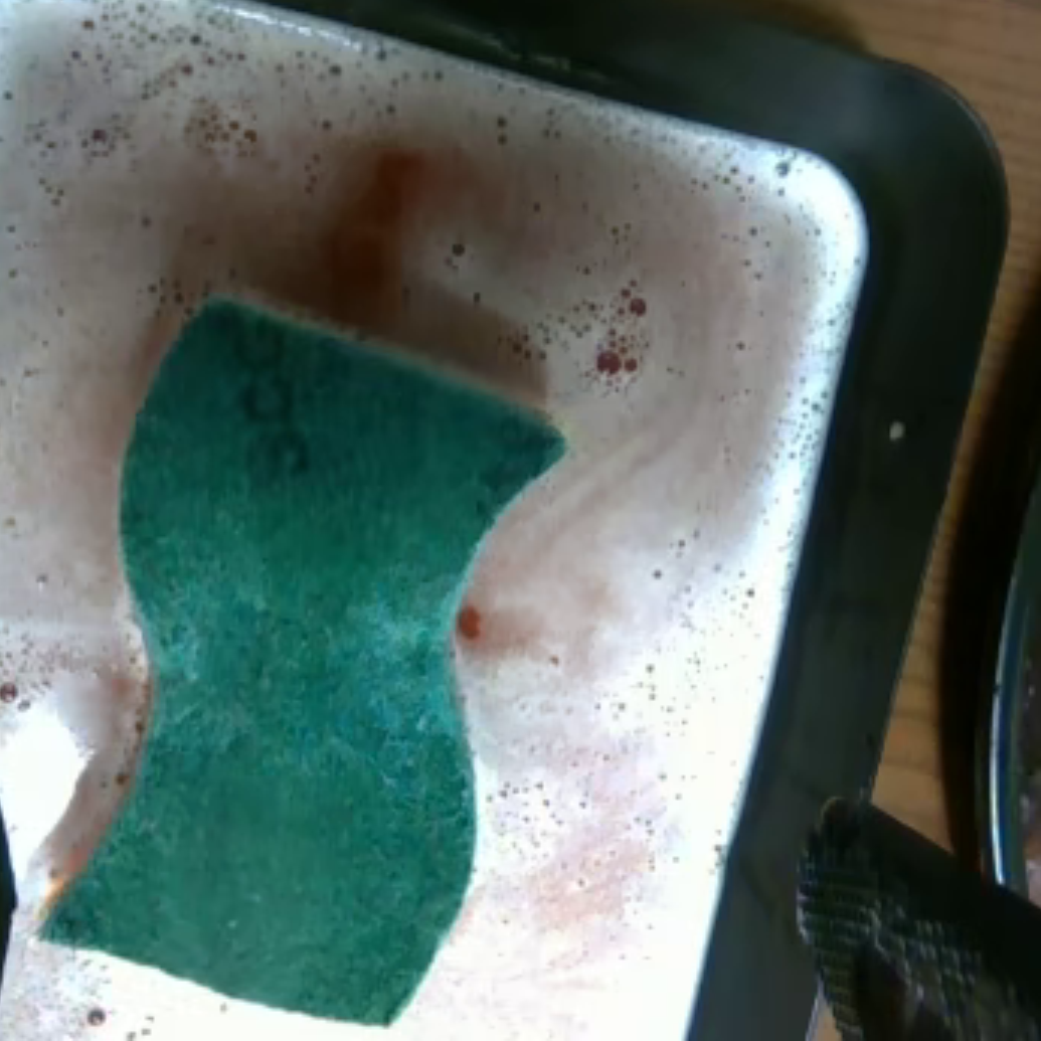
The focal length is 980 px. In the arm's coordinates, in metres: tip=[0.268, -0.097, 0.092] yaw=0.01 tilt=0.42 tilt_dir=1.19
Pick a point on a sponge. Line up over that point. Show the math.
Sponge: pixel (297, 665)
Going straight down, the gripper lands at: (326, 656)
Offset right in the image: about -0.005 m
Offset up in the image: about -0.002 m
Image right, in the arm's axes = (cos(yaw), sin(yaw)) = (cos(0.01), sin(0.01)) = (1.000, 0.010)
Image up, in the arm's axes = (-sin(yaw), cos(yaw)) = (-0.010, 1.000)
Move = offset right * image right + offset up * image up = -0.005 * (1.000, 0.010) + (-0.002) * (-0.010, 1.000) = (-0.005, -0.002) m
New position = tip + move = (0.268, -0.097) + (-0.005, -0.002) = (0.263, -0.099) m
Distance to move = sqrt((-0.005)^2 + (-0.002)^2) = 0.005 m
Lined up before the move (within 0.02 m)? 0.005 < 0.02, so yes
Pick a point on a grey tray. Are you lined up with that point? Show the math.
Grey tray: pixel (906, 408)
Going straight down, the gripper lands at: (326, 656)
Offset right in the image: about 0.118 m
Offset up in the image: about 0.046 m
Image right, in the arm's axes = (cos(yaw), sin(yaw)) = (cos(0.01), sin(0.01)) = (1.000, 0.010)
Image up, in the arm's axes = (-sin(yaw), cos(yaw)) = (-0.010, 1.000)
Move = offset right * image right + offset up * image up = 0.118 * (1.000, 0.010) + 0.046 * (-0.010, 1.000) = (0.118, 0.047) m
New position = tip + move = (0.268, -0.097) + (0.118, 0.047) = (0.386, -0.050) m
Distance to move = sqrt(0.118^2 + 0.047^2) = 0.127 m
Lined up (within 0.02 m)? 0.127 >= 0.02, so no
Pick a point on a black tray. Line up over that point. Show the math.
Black tray: pixel (909, 257)
Going straight down, the gripper lands at: (326, 656)
Offset right in the image: about 0.117 m
Offset up in the image: about 0.076 m
Image right, in the arm's axes = (cos(yaw), sin(yaw)) = (cos(0.01), sin(0.01)) = (1.000, 0.010)
Image up, in the arm's axes = (-sin(yaw), cos(yaw)) = (-0.010, 1.000)
Move = offset right * image right + offset up * image up = 0.117 * (1.000, 0.010) + 0.076 * (-0.010, 1.000) = (0.116, 0.077) m
New position = tip + move = (0.268, -0.097) + (0.116, 0.077) = (0.384, -0.020) m
Distance to move = sqrt(0.116^2 + 0.077^2) = 0.139 m
Lined up before the move (within 0.02 m)? 0.139 >= 0.02, so no
